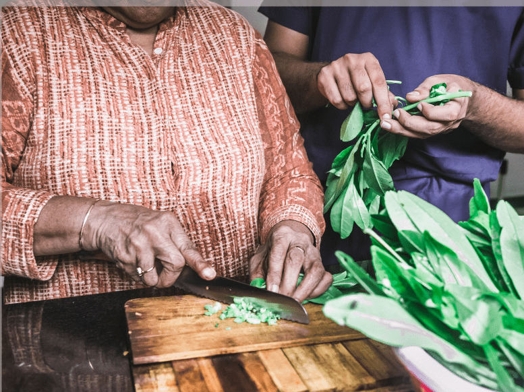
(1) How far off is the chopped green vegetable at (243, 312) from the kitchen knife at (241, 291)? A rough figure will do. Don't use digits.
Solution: three centimetres
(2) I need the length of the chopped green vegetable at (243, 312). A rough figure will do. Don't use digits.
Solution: nine centimetres
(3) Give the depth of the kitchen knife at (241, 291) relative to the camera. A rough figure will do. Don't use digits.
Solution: eighty-four centimetres
